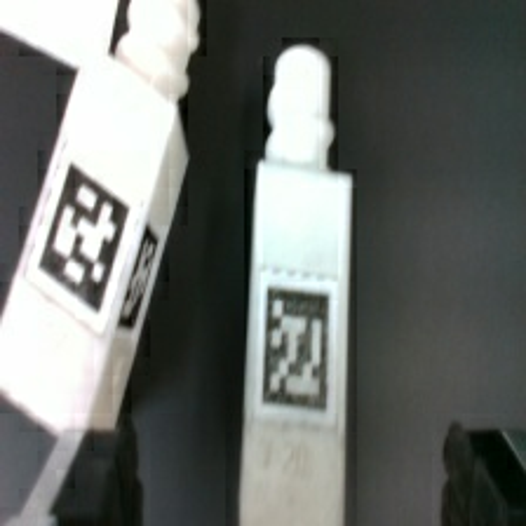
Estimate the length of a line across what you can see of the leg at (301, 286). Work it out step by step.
Physical size ≈ 3.0 cm
Opposite edges: (251, 285), (347, 287)
Size in pixels = √((347 − 251)² + (287 − 285)²) = 96 px
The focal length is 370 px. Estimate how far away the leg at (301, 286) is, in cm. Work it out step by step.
Distance from the camera = focal length × physical size ÷ size in pixels = 370 × 3.0 ÷ 96 = 11.6 cm
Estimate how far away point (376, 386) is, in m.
0.143
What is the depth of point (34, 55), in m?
0.140
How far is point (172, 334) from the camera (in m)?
0.137
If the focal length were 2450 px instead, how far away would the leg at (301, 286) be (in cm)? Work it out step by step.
Distance from the camera = focal length × physical size ÷ size in pixels = 2450 × 3.0 ÷ 96 = 76.6 cm
